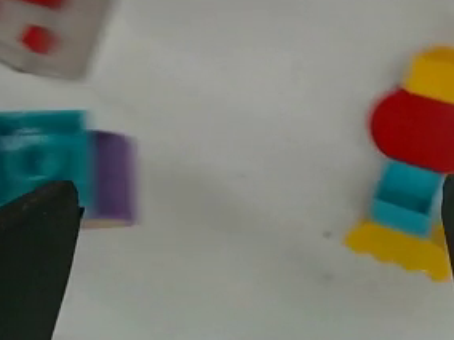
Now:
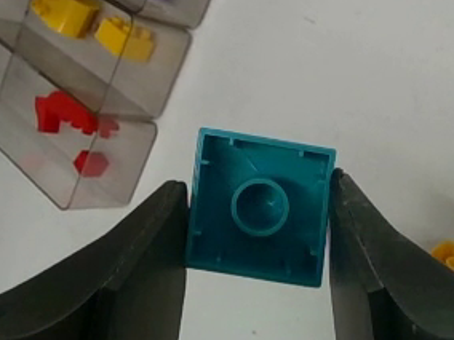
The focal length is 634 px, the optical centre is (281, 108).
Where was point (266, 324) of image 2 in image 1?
[252, 165]
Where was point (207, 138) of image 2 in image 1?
moved
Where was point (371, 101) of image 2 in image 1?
out of view
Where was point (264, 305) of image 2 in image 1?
[249, 147]
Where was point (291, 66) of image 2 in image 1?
out of view
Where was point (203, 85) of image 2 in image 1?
out of view
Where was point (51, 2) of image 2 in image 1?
out of view
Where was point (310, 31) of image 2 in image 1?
out of view
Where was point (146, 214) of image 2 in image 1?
on the gripper
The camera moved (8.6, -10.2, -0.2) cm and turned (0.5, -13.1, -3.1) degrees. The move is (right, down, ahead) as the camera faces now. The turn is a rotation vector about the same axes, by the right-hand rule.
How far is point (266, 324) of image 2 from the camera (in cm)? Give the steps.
Match in image 1: (252, 165)
Lens distortion: small
With the camera's turn undone = (252, 165) rotated by (-0.5, 13.1, 3.1) degrees = (395, 174)
Shift in y = 174 − 324 = -150 px
Pixels from centre = 174 − 108 = 66 px
Depth = (focal length × move down − pixels from centre × move ahead) / shift = (634 × (-10.2) − 66 × (-0.2)) / (-150) = (-6466.8 − (-13.2)) / (-150) = -6453.6 / (-150) = 43.0 cm
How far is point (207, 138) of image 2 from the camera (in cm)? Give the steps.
Match in image 1: it moved, so can't triangulate
Estimated depth ≈ 14.6 cm
